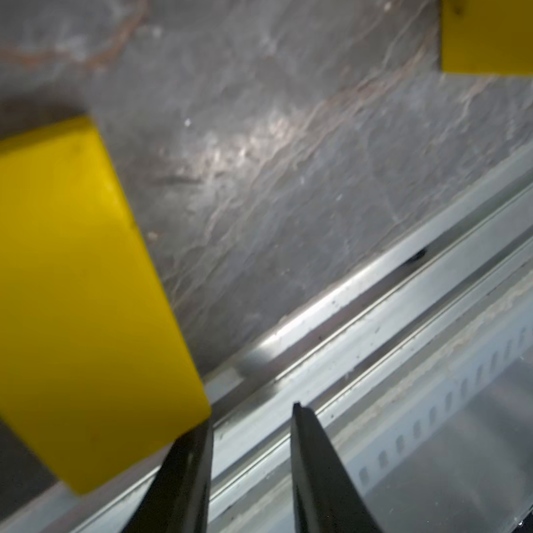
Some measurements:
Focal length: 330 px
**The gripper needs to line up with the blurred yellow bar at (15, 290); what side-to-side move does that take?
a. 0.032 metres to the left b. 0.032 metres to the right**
a

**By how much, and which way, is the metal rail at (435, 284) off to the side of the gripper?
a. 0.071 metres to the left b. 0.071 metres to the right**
b

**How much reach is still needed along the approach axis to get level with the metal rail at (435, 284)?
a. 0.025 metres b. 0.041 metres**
b

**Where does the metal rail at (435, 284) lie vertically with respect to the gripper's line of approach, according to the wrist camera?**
0.018 metres up

